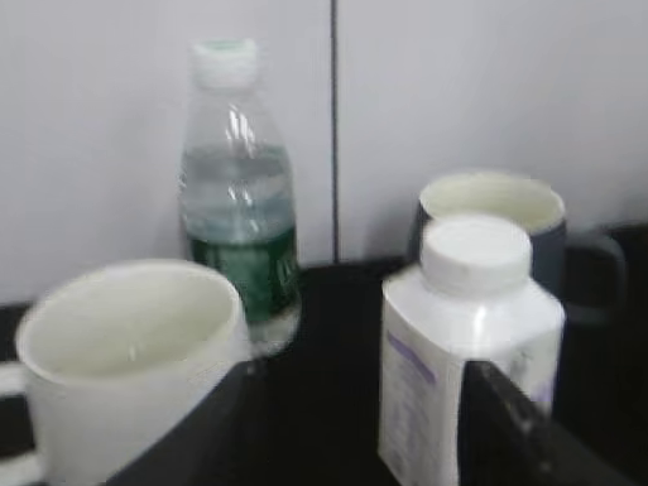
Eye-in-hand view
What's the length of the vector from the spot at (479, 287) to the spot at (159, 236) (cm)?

~32.5 cm

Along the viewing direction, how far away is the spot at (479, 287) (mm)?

Maybe 258 mm.

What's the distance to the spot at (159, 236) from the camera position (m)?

Roughly 0.514 m.

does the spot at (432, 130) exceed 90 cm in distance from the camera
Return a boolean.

false

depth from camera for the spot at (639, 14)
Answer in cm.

The depth is 51.2 cm.

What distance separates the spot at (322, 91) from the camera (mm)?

477 mm, roughly.

